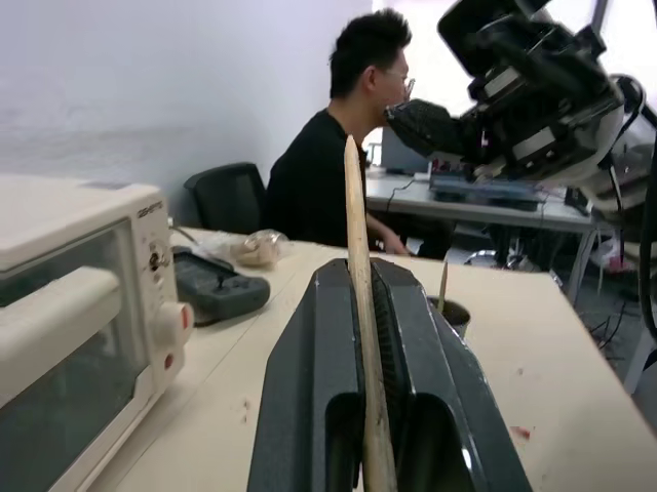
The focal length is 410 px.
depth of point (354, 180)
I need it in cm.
12.0 cm.
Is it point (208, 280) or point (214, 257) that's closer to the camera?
Point (208, 280).
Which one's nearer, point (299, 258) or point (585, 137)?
Point (585, 137).
